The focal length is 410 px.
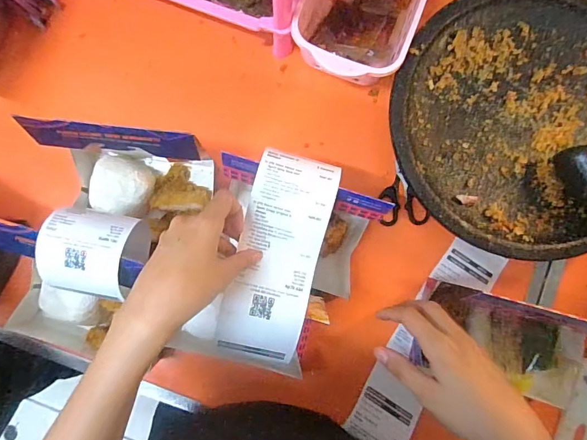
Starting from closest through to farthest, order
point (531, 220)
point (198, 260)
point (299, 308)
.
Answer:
point (198, 260) → point (299, 308) → point (531, 220)

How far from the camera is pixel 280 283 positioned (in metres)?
0.389

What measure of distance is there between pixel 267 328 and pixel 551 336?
0.354 m

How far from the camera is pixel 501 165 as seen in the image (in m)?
0.534

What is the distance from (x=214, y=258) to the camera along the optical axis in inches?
13.37

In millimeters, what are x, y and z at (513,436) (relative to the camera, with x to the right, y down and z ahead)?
(158, 157, 298)

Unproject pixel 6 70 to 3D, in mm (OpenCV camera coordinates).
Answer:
(-394, -205, 562)

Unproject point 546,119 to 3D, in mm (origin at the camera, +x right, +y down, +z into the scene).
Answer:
(335, -133, 543)

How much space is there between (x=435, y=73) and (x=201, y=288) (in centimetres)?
40.8

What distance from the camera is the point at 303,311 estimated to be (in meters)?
0.383

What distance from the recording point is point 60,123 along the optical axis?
1.307 ft

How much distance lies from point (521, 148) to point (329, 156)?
0.251 metres

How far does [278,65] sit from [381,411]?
0.475 m

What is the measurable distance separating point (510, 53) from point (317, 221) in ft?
1.233

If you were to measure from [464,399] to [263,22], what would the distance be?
0.457 meters

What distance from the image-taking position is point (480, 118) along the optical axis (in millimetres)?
541

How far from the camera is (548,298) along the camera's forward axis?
1.805 ft

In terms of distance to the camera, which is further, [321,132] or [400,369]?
[321,132]

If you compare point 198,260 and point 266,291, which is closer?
point 198,260

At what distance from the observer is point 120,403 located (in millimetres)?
294

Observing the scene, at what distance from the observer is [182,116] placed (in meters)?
0.596

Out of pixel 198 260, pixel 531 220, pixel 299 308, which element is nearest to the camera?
pixel 198 260

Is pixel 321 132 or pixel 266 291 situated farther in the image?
pixel 321 132
